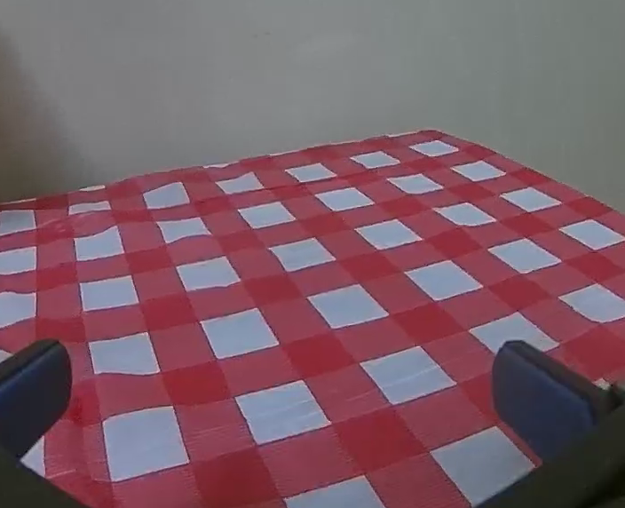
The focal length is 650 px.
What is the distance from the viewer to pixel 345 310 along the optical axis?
32.2cm

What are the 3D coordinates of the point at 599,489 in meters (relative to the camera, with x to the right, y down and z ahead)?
(0.033, 0.027, 0.067)

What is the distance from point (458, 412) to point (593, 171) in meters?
0.576

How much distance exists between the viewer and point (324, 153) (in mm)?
533

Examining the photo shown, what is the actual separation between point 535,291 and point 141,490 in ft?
0.695

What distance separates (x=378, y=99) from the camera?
0.586m

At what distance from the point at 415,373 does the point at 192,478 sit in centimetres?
10.3

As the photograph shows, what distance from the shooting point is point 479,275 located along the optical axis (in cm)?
34.3

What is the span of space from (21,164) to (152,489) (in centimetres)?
36.2

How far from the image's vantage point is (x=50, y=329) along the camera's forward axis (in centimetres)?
31.0

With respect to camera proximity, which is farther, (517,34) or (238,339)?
(517,34)

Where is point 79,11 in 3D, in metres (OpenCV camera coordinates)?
(-0.180, -0.185, 0.464)

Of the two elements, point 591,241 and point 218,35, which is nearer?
point 591,241

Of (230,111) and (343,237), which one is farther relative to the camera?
(230,111)

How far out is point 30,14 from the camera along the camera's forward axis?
1.478ft

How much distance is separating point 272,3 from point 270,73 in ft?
0.195

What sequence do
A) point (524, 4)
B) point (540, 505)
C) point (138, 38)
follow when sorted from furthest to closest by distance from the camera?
point (524, 4) > point (138, 38) > point (540, 505)

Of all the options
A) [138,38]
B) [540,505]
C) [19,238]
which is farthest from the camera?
[138,38]

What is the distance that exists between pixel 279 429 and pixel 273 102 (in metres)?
0.362

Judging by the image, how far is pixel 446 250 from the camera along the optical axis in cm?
37.0

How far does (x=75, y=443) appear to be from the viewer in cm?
23.5

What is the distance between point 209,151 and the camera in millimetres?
546

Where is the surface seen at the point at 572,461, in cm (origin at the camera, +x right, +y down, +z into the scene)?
(3.1, 2.5, 7.2)
